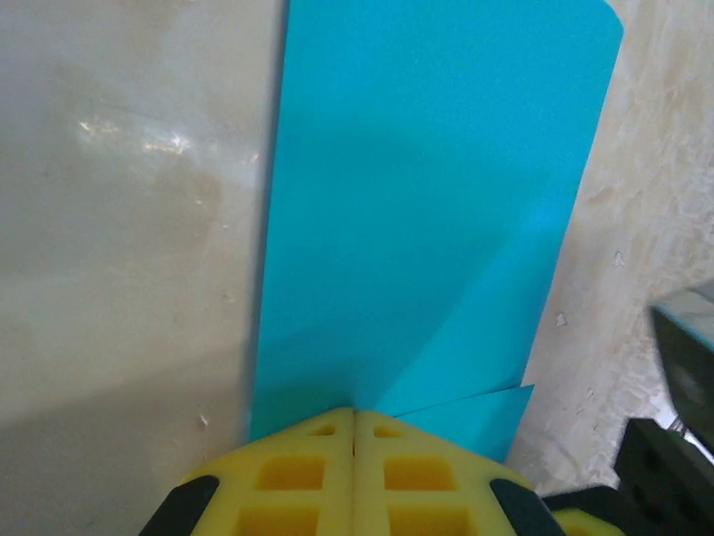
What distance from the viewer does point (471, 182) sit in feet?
0.330

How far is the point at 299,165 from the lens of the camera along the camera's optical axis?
68mm

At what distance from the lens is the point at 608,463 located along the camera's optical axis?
12.01 inches

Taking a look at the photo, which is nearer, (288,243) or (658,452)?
(288,243)

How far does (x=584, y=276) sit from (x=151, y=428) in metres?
0.159

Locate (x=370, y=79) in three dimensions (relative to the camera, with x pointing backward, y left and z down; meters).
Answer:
(-0.074, -0.004, -0.032)

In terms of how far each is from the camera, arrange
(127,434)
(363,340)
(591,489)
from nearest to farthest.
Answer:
1. (127,434)
2. (363,340)
3. (591,489)

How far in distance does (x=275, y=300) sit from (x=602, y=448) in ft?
0.949

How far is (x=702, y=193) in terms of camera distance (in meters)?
0.267

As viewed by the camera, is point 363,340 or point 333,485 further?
point 363,340

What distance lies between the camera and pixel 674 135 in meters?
0.195

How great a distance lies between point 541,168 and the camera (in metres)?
0.120

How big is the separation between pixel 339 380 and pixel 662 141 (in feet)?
0.603

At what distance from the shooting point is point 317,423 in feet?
0.273

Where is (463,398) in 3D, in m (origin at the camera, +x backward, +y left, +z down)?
(-0.128, -0.033, 0.037)

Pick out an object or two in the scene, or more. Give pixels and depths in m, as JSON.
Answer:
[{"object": "folded thin teal-blue paper sheet", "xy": [424, 201], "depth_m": 0.091}, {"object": "table", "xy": [123, 135], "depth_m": 0.051}]

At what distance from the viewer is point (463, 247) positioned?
4.16 inches

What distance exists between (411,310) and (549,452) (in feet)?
0.495
